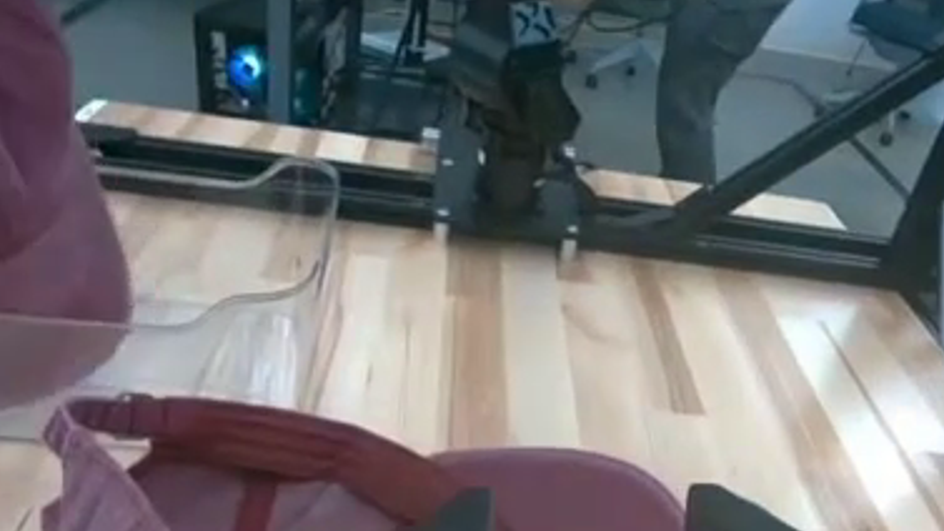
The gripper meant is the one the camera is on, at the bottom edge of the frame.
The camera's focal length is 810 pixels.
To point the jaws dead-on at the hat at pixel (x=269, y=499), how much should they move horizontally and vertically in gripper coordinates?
Left by 5.4 inches; down by 5.4 inches
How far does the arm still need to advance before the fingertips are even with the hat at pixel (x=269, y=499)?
Approximately 10.5 inches
